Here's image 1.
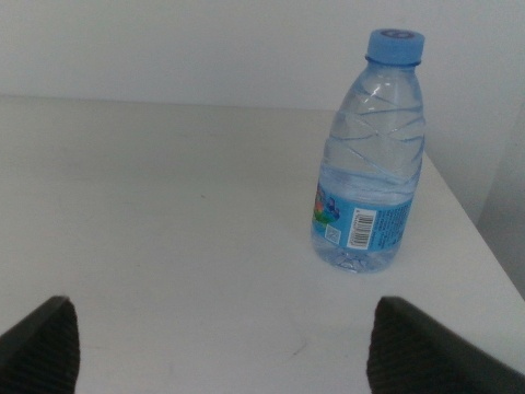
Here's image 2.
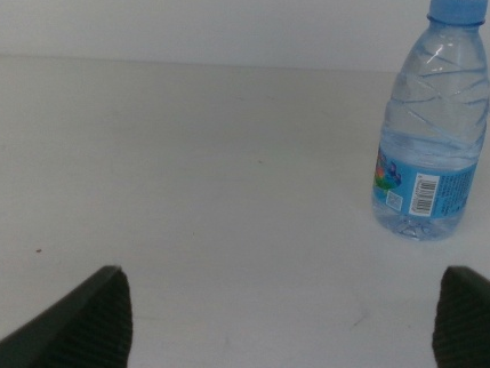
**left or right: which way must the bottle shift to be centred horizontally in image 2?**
left

